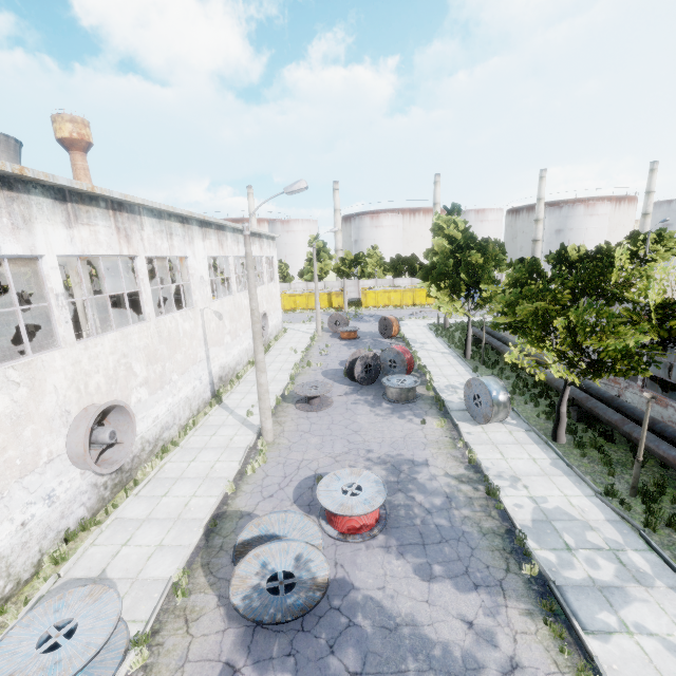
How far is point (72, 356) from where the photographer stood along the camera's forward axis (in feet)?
32.8

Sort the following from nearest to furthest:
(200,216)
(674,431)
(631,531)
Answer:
(631,531), (674,431), (200,216)

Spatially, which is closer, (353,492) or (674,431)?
(353,492)

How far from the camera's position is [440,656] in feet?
21.4

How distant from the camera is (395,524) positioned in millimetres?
9773

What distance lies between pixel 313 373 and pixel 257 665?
16.9 metres

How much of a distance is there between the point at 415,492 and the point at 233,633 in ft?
20.5

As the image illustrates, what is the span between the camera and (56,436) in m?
9.39

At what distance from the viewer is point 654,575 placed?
7.92 metres

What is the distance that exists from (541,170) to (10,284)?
9808 cm

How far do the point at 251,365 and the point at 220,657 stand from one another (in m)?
18.6

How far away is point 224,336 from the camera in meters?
21.2

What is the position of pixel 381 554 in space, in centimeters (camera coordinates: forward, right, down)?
(883, 114, 564)

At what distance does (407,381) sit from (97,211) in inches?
596

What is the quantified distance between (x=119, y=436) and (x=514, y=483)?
44.1 ft

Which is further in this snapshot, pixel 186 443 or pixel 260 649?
pixel 186 443

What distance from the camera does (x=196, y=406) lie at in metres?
17.4

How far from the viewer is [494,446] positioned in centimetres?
1342

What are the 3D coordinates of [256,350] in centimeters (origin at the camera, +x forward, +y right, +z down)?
(1360, -329, 49)

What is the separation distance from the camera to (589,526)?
934cm

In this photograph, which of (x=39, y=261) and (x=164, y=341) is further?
(x=164, y=341)

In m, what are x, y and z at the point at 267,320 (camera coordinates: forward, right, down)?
(29.00, -6.03, -1.50)

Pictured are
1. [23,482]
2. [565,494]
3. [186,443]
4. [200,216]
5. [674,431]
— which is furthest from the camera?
[200,216]
